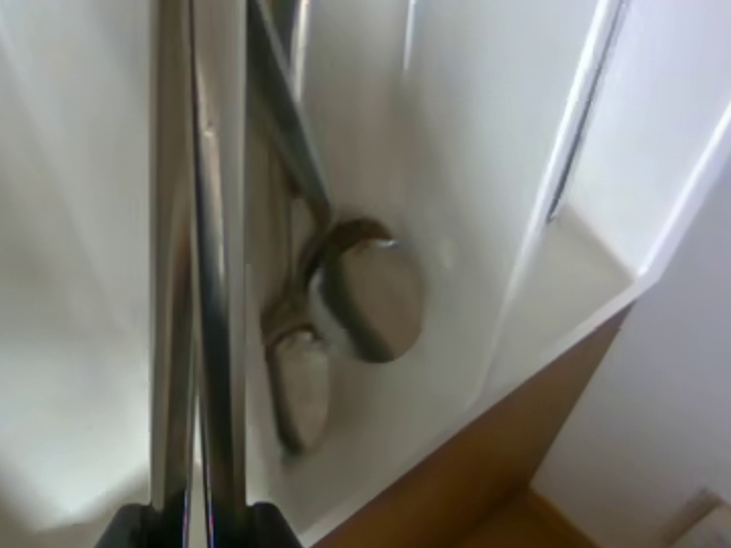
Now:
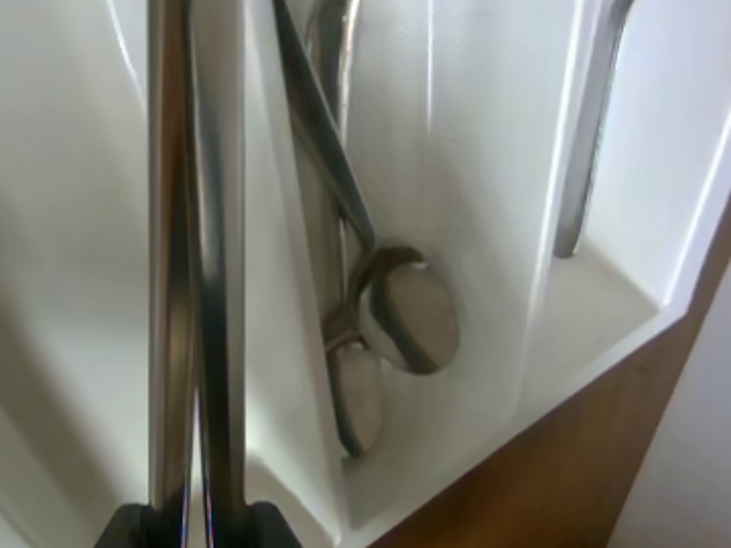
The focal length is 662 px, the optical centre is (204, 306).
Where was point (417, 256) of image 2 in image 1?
[382, 233]
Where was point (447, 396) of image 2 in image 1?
[402, 383]
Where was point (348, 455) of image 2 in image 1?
[287, 453]
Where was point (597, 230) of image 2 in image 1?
[580, 193]
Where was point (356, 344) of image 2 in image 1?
[304, 333]
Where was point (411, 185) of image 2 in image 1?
[377, 144]
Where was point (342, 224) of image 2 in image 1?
[293, 198]
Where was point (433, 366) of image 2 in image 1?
[390, 353]
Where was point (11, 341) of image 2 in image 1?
out of view
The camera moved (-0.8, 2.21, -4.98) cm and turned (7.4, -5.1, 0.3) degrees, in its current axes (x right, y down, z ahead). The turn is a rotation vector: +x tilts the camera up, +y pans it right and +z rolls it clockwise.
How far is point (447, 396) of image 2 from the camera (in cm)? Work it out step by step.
Same point in image 1: (402, 383)
Lens distortion: small
Corrected for the turn = (402, 383) rotated by (-7.4, 5.1, -0.3) degrees = (475, 474)
Disparity in y = 474 − 396 = 78 px
Pixels from centre = 474 − 306 = 168 px
Depth = (focal length × move down − pixels from centre × move ahead) ÷ disparity = (662 × 2.21 − 168 × (-4.98)) ÷ 78 = (1463.02 − (-836.64)) ÷ 78 = 2299.66 ÷ 78 = 29.5 cm
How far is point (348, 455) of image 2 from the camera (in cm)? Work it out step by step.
Same point in image 1: (287, 453)
Lens distortion: small
Corrected for the turn = (287, 453) rotated by (-7.4, 5.1, -0.3) degrees = (353, 548)
Disparity in y = 548 − 455 = 93 px
Pixels from centre = 548 − 306 = 242 px
Depth = (focal length × move down − pixels from centre × move ahead) ÷ disparity = (662 × 2.21 − 242 × (-4.98)) ÷ 93 = (1463.02 − (-1205.16)) ÷ 93 = 2668.18 ÷ 93 = 28.7 cm
